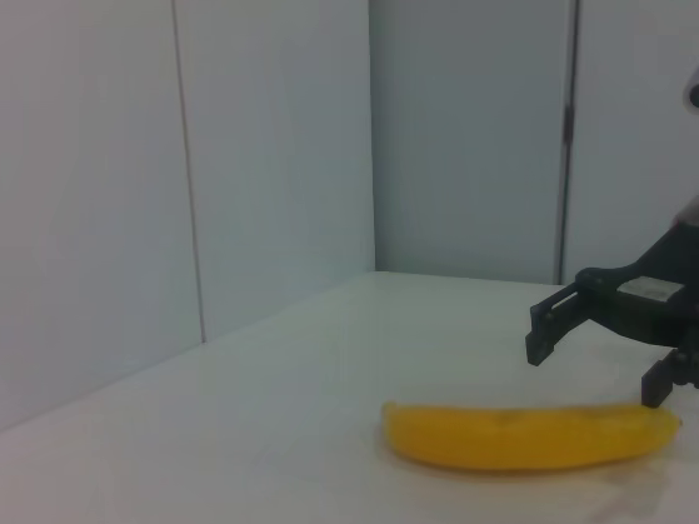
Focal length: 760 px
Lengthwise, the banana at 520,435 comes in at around eighteen centimetres.
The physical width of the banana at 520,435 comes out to four centimetres.
